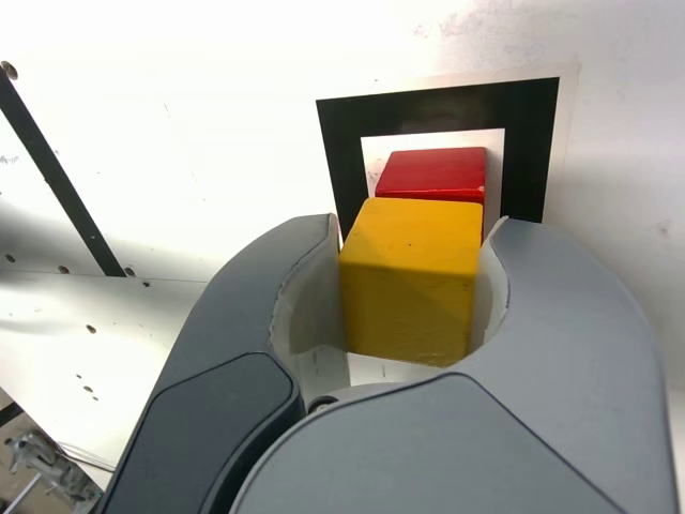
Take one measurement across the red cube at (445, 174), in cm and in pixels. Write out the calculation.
Actual span ≈ 4.0 cm
Edge pixels: (383, 172), (484, 176)
Span in pixels = √((484 - 383)² + (176 - 172)²) = 101 px
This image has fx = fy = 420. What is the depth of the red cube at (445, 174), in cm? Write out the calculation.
Depth = focal length · actual span / span in pixels = 420 · 4.0 / 101 = 16.6 cm
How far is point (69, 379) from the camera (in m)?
0.43
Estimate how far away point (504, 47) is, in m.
0.15
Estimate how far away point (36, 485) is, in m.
3.17
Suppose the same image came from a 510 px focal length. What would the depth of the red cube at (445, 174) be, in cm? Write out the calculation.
Depth = focal length · actual span / span in pixels = 510 · 4.0 / 101 = 20.2 cm
